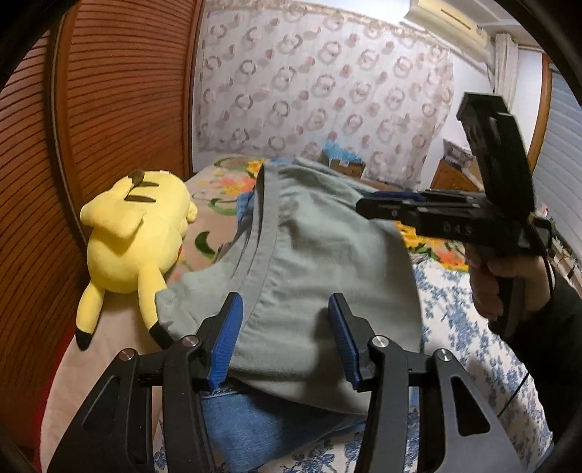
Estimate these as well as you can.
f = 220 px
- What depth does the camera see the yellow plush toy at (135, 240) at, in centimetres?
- 34.5 cm
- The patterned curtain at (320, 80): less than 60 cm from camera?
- no
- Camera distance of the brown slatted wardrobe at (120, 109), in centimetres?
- 40.6 cm
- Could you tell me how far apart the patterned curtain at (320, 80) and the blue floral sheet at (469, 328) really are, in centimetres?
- 182.4 cm
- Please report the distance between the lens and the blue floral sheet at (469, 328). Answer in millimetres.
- 225 mm
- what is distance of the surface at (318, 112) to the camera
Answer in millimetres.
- 1558 mm
